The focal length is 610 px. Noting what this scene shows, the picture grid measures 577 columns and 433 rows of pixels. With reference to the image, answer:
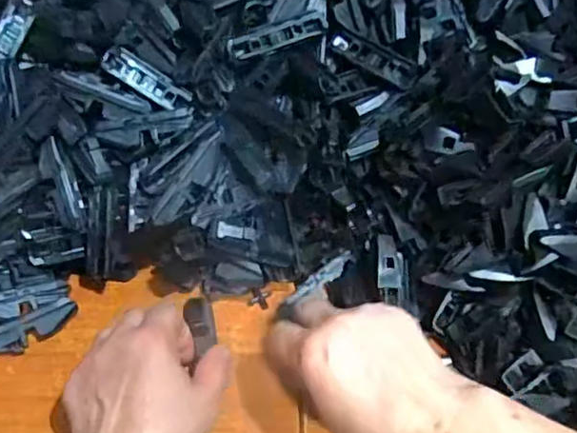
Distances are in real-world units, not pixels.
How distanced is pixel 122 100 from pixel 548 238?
0.993 feet

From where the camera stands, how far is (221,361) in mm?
402

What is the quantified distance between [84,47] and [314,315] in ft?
0.893

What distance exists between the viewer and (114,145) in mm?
443

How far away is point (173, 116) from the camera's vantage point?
0.437m

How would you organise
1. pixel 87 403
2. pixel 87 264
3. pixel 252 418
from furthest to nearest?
pixel 87 264
pixel 252 418
pixel 87 403

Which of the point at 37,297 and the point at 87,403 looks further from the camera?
the point at 37,297

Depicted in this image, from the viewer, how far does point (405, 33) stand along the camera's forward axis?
49.8 cm

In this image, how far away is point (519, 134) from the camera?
0.461 meters

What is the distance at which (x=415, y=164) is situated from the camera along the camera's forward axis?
1.492ft

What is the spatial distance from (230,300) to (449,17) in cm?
28.4

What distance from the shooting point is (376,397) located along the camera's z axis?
1.070 ft

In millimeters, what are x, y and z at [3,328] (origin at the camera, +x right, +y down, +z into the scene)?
(-209, 82, 423)

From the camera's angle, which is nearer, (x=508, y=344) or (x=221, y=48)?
(x=508, y=344)

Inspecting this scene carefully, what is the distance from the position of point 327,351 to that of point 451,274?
0.452 ft

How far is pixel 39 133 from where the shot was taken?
16.79 inches

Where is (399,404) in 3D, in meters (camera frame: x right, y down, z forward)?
(0.058, 0.099, 0.322)

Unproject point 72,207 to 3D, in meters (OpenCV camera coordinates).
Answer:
(-0.162, -0.007, 0.445)

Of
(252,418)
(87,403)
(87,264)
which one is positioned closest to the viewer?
(87,403)

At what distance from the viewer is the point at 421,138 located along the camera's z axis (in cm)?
45.5

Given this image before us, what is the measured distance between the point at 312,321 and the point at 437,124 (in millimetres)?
178

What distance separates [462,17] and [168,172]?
0.870 ft
